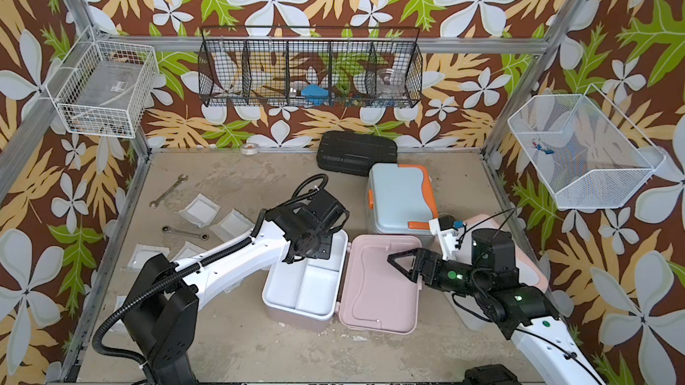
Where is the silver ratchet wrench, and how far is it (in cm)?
(167, 229), 103.1 cm
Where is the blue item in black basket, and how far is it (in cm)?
(316, 95), 96.4 cm
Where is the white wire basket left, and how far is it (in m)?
(102, 93), 0.866 m
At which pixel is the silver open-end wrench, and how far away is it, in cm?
(181, 178), 115.6 cm
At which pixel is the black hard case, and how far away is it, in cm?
(355, 152), 112.1 cm
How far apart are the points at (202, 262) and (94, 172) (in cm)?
67.4
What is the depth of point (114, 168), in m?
1.08
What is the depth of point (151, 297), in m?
0.50
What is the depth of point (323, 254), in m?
0.76
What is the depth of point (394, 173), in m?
0.97
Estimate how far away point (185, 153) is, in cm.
125.8
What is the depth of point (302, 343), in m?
0.84
